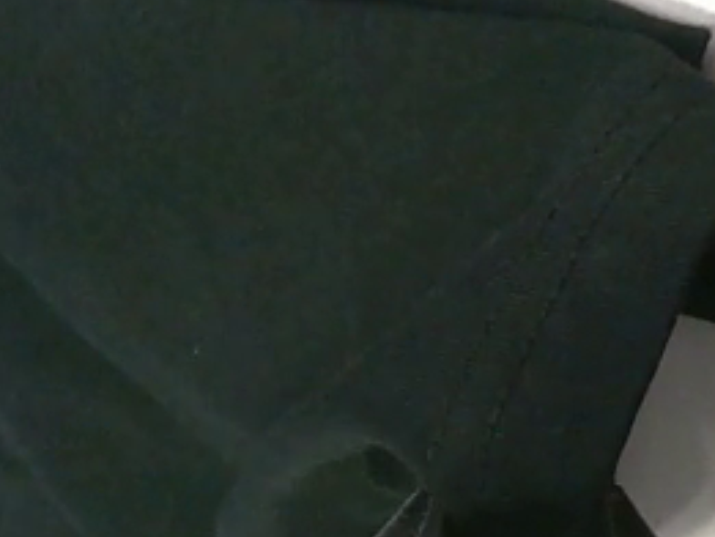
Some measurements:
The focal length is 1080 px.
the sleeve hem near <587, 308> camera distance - 0.136 meters
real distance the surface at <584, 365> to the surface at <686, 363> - 0.045 meters
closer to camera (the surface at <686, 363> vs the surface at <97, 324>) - the surface at <686, 363>
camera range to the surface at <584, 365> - 0.136 meters
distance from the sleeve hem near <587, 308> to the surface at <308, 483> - 0.066 meters
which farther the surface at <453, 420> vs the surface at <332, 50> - the surface at <332, 50>
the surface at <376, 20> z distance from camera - 0.164 meters
